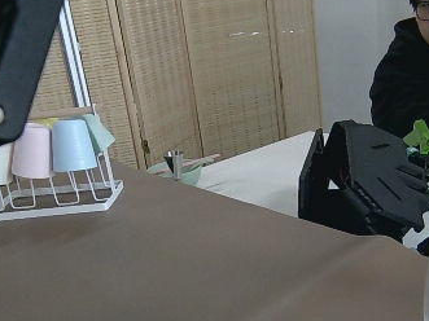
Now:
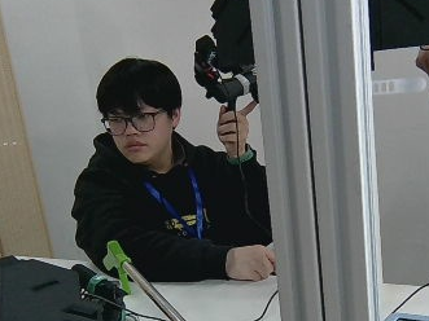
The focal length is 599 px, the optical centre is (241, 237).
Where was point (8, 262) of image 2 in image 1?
[351, 124]
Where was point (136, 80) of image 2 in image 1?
out of view
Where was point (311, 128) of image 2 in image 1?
out of view
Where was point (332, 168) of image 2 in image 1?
out of view
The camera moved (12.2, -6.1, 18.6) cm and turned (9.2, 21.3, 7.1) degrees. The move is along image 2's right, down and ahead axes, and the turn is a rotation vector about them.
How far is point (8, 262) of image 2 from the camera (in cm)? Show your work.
Match in image 1: (351, 124)
Lens distortion: small
With the camera's turn undone = (351, 124) rotated by (-9.2, -21.3, -7.1) degrees = (117, 223)
Shift in x = 117 - 8 = 109 px
Pixels from centre = 117 - 241 = -124 px
Depth = (focal length × move right - pixels from centre × move ahead) / shift = (599 × 12.2 - (-124) × 18.6) / 109 = (7307.8 - (-2306.4)) / 109 = 9614.2 / 109 = 88.2 cm
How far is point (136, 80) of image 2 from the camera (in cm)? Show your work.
Match in image 1: out of view, so can't triangulate
Depth ≈ 141.2 cm
